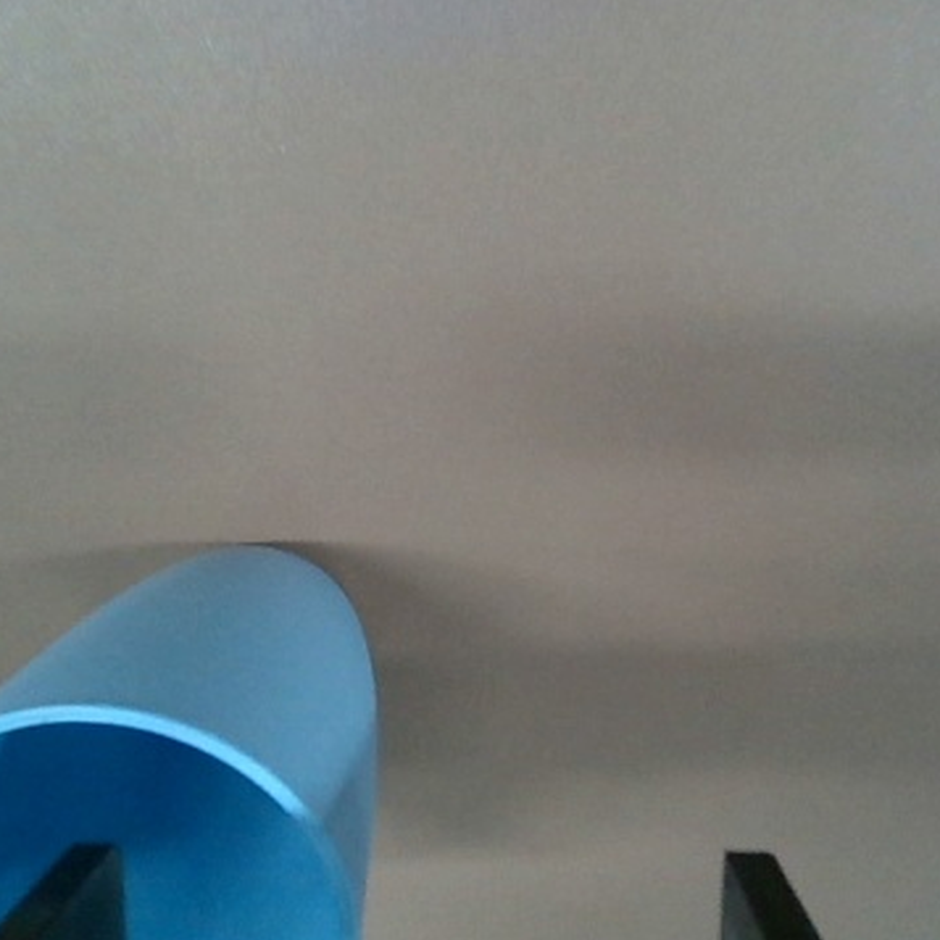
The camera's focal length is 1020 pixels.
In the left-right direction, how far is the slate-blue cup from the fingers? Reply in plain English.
Roughly 3.5 cm to the left.

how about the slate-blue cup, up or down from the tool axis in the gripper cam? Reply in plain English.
In the picture, up.

